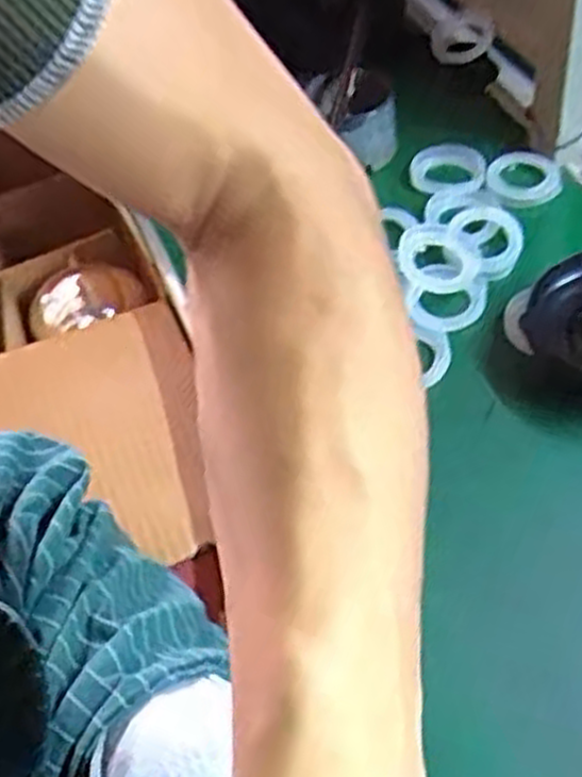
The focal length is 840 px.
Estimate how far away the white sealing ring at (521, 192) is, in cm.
66.7
